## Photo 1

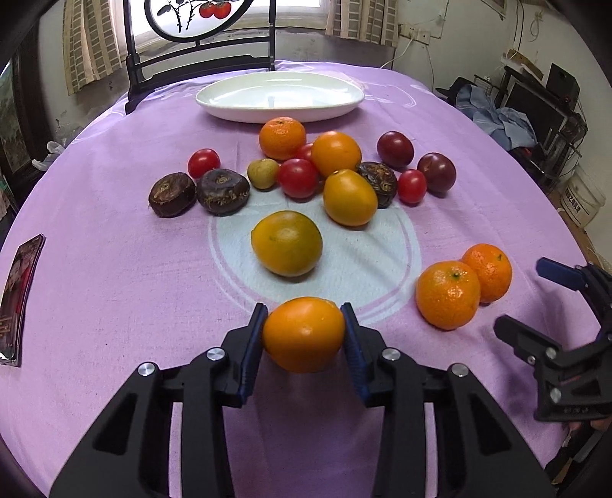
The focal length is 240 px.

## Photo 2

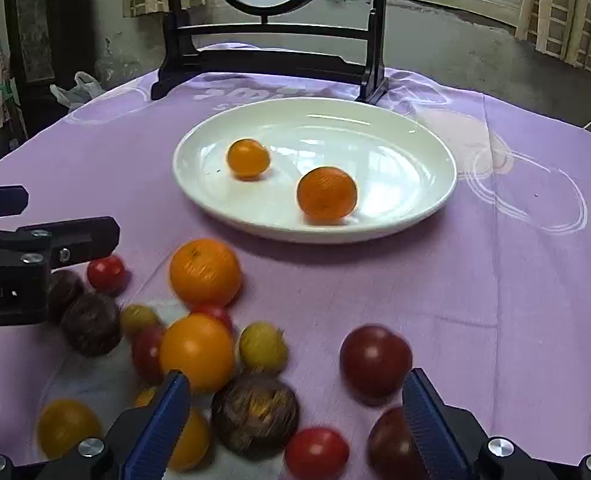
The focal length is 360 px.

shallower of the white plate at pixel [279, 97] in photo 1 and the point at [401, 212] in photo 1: the point at [401, 212] in photo 1
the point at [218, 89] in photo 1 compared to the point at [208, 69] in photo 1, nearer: the point at [218, 89] in photo 1
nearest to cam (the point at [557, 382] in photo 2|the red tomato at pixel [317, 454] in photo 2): the red tomato at pixel [317, 454] in photo 2
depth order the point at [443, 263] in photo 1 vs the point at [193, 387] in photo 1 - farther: the point at [443, 263] in photo 1
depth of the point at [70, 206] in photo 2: 32.1 centimetres
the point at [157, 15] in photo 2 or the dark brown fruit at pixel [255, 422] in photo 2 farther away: the point at [157, 15] in photo 2
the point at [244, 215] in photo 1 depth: 17.3 centimetres
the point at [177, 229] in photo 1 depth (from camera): 16.2 centimetres
